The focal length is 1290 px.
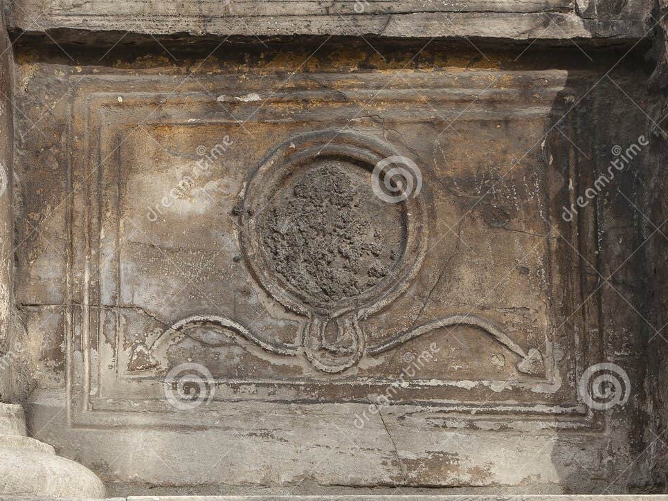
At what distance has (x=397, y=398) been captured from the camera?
484 centimetres

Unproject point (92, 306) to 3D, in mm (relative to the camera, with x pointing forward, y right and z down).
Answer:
(4871, -919, 214)

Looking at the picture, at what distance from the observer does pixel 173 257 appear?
4.94m

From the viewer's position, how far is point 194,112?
508cm

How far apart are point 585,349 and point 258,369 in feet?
4.11

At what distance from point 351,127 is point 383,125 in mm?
130

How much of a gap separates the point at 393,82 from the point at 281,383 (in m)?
1.29

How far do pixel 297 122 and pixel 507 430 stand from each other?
4.77ft

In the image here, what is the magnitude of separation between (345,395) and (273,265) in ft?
1.88

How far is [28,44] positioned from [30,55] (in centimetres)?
5

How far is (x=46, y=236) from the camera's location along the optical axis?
4919 mm

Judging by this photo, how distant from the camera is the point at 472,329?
4937mm

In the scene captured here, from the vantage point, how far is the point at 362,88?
16.9ft

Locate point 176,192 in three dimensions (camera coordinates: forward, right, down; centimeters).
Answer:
(501, -62, -23)

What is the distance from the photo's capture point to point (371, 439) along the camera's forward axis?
4773 mm

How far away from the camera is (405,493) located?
4.68 meters

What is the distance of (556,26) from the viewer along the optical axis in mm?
5074

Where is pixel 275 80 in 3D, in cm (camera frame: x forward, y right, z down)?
(513, -23, -67)
